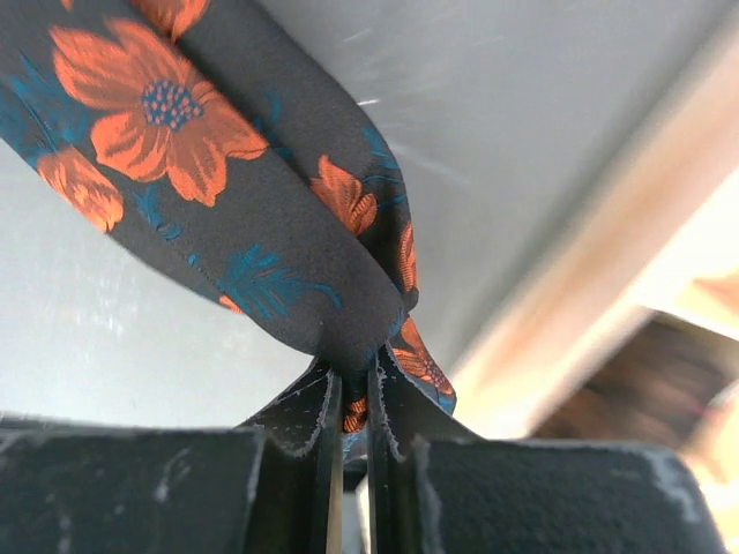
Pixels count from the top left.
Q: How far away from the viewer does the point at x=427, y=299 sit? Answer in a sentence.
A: The distance from the camera to the point at x=427, y=299 is 0.222 meters.
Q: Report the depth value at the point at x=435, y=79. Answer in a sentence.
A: From the lens, the point at x=435, y=79 is about 0.160 meters away.
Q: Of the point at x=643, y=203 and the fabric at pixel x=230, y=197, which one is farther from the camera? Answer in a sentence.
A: Looking at the fabric at pixel x=230, y=197 and the point at x=643, y=203, the one further back is the point at x=643, y=203.
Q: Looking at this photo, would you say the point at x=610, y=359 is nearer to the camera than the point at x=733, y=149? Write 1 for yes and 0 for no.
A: 0
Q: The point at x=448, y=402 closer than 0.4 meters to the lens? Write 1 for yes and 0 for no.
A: 1
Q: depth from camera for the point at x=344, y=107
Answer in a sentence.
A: The z-distance from the camera to the point at x=344, y=107 is 0.148 meters.
